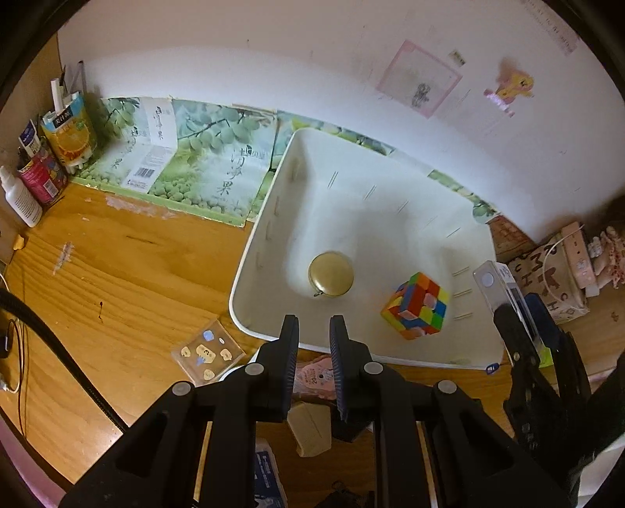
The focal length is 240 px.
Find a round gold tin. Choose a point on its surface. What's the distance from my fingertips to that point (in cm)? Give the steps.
Where the fingertips would meet: pixel (312, 324), depth ~ 13.1 cm
Round gold tin: pixel (330, 274), depth ~ 27.5 cm
Forward = object depth - fingertip depth = 27.5 - 13.1 = 14.4 cm
Right of the fingertips ~ 2.1 cm
Down from the fingertips ~ -1.9 cm
Distance = sqrt(forward**2 + right**2 + down**2) = sqrt(14.4**2 + 2.1**2 + (-1.9)**2) = 14.7 cm
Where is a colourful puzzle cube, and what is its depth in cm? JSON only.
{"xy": [416, 306], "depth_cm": 24.1}
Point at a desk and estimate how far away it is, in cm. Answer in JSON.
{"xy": [117, 281], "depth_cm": 21.6}
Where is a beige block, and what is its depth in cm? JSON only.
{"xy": [311, 434], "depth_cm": 19.1}
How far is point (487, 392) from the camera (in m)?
0.283
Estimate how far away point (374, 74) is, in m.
0.186
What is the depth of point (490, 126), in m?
0.194
